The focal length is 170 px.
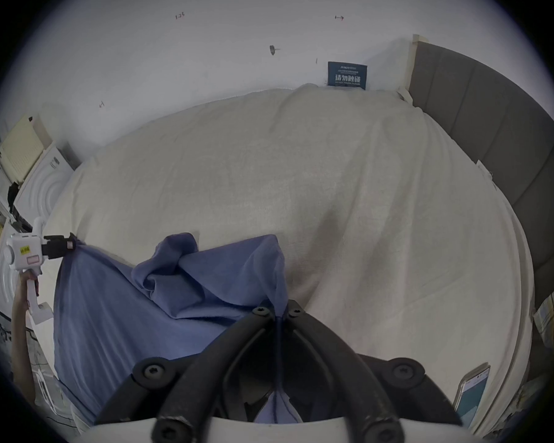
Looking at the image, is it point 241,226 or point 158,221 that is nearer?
point 241,226

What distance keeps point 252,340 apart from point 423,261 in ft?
0.693

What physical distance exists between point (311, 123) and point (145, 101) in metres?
0.868

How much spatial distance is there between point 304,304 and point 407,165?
0.932 ft

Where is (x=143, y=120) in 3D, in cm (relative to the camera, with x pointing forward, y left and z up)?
(66.1, 72.3, 54.9)

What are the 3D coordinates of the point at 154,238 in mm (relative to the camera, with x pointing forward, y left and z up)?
(235, 194, -26)

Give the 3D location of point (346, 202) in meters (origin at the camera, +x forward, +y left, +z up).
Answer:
(0.220, -0.092, 0.025)

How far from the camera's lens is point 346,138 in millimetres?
305

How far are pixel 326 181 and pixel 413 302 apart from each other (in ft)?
0.651

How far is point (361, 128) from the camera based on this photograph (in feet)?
1.065

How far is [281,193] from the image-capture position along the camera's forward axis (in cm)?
24.6

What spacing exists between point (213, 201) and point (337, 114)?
0.368 m

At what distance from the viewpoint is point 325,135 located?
1.050 feet

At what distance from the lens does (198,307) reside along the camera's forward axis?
156 mm

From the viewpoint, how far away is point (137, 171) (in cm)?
35.9

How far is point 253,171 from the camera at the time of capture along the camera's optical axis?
28.2cm

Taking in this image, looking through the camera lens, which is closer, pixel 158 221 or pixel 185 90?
pixel 158 221

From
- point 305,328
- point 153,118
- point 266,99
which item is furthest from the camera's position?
point 153,118

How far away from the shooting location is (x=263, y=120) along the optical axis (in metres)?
0.391

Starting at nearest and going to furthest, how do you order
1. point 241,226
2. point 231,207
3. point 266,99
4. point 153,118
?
point 241,226 → point 231,207 → point 266,99 → point 153,118

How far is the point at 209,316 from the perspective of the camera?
0.152 metres

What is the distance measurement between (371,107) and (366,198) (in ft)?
1.278

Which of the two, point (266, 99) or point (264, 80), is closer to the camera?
point (266, 99)
